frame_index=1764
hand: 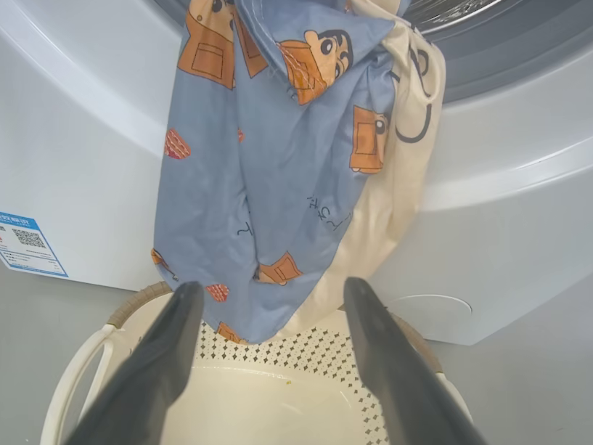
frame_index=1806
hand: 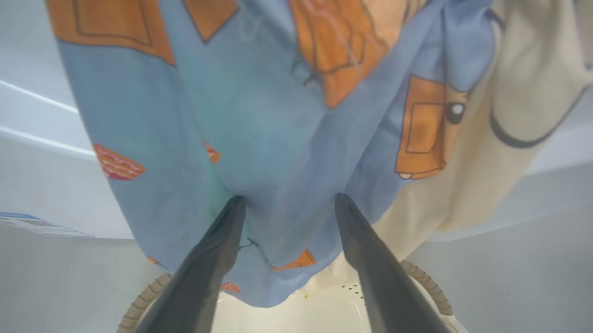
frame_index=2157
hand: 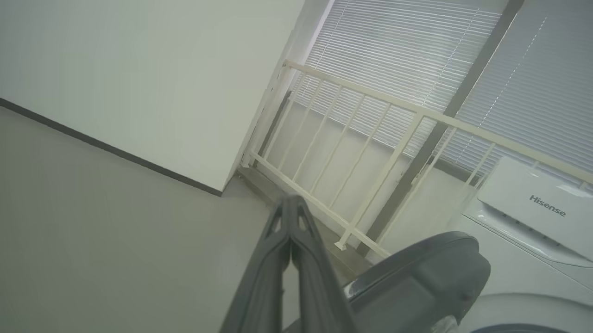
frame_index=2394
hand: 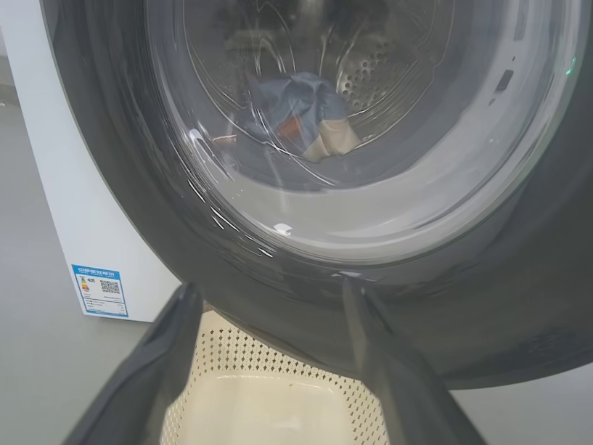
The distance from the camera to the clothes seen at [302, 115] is 0.43 meters.
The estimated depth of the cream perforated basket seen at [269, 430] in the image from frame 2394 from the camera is 0.47 meters.
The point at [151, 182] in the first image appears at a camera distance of 0.25 meters.
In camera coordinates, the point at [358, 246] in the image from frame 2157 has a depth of 1.31 meters.
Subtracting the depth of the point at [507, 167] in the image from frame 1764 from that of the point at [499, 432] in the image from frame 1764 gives 0.15 meters.
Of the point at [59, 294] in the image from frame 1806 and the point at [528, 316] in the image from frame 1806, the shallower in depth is the point at [59, 294] in the image from frame 1806.
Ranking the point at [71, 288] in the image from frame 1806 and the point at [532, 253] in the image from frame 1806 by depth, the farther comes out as the point at [532, 253] in the image from frame 1806.
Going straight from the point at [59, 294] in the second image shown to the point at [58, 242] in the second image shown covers 0.07 meters.
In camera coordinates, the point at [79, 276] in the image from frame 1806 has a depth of 0.27 meters.
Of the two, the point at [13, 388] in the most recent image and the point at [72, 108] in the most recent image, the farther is the point at [13, 388] in the most recent image.
